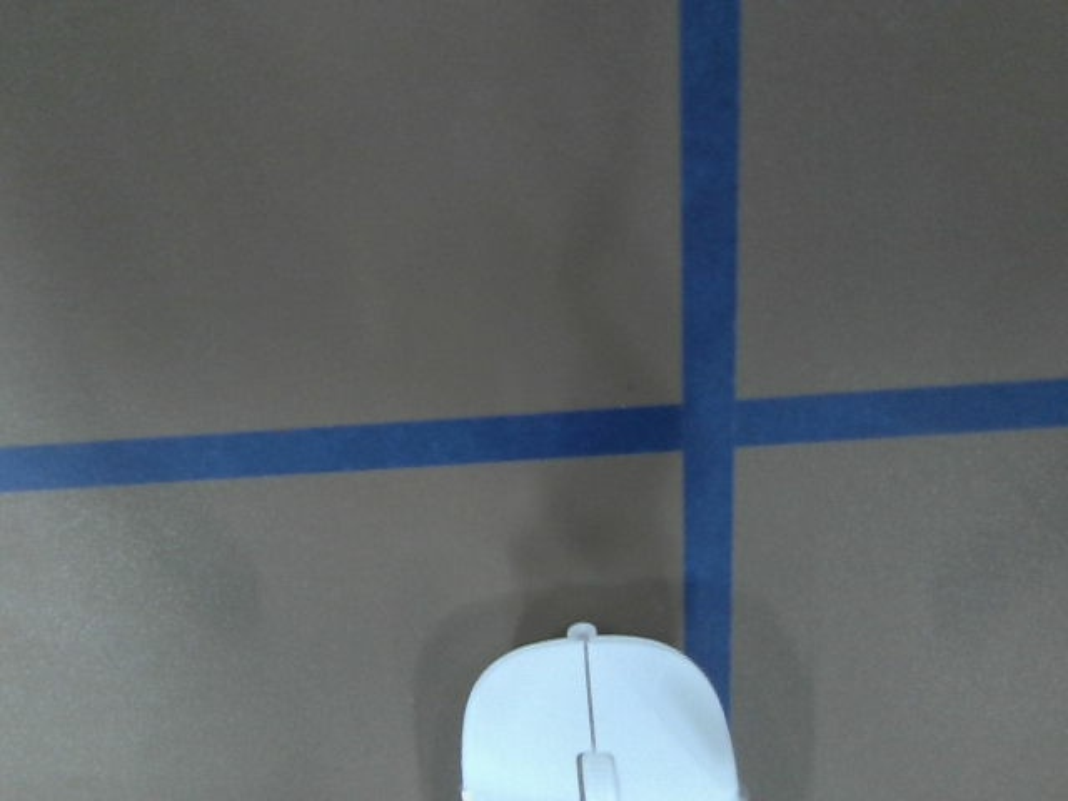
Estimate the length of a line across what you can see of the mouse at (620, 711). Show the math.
True span ≈ 5.2 cm
Endpoints: (464, 711), (723, 711)
Span in pixels = 723 − 464 = 259 px
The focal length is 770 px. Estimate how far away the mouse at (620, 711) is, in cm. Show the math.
Distance = focal length × true span ÷ span in pixels = 770 × 5.2 ÷ 259 = 15.5 cm
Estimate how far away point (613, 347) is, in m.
0.152
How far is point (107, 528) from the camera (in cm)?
16.9
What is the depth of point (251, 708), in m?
0.183
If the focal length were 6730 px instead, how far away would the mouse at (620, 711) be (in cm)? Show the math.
Distance = focal length × true span ÷ span in pixels = 6730 × 5.2 ÷ 259 = 135.1 cm
